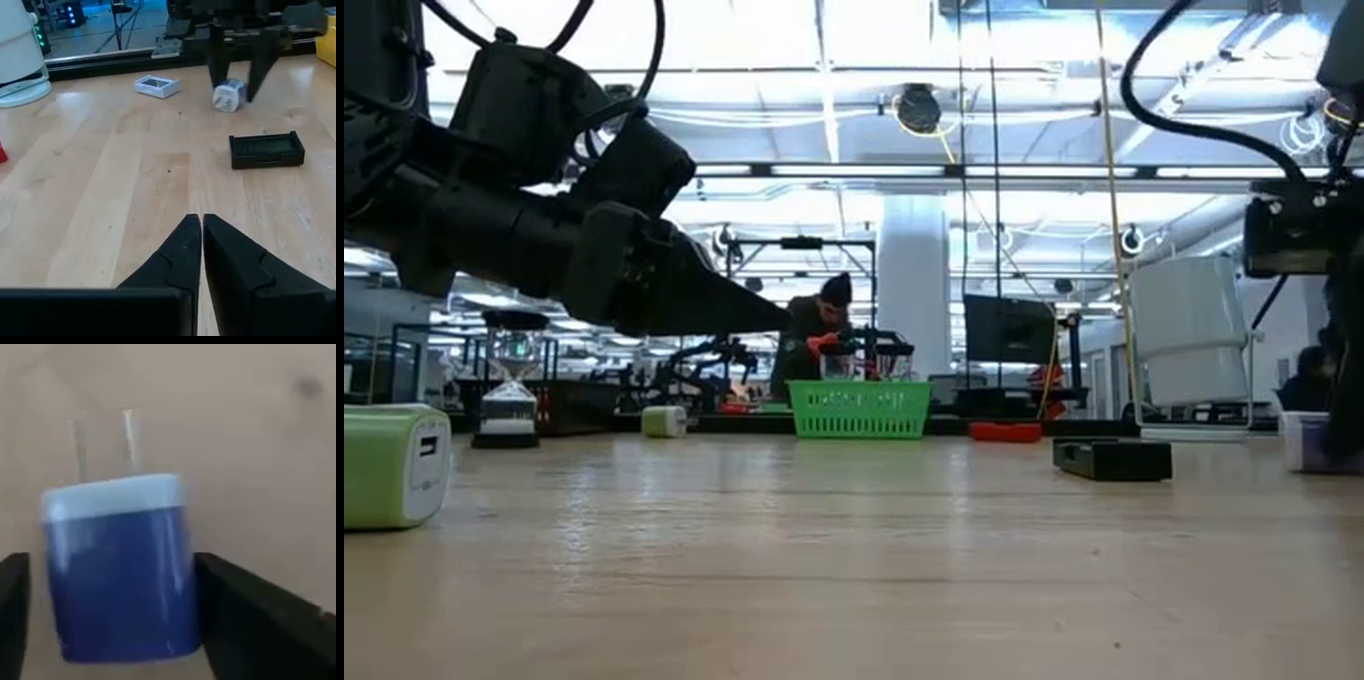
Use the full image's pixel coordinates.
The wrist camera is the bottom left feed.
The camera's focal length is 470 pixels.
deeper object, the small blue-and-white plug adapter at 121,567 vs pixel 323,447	pixel 323,447
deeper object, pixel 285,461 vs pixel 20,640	pixel 285,461
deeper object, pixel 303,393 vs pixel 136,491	pixel 303,393
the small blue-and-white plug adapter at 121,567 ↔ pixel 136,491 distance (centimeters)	1.4
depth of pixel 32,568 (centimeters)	11.2
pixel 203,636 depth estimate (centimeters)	10.2
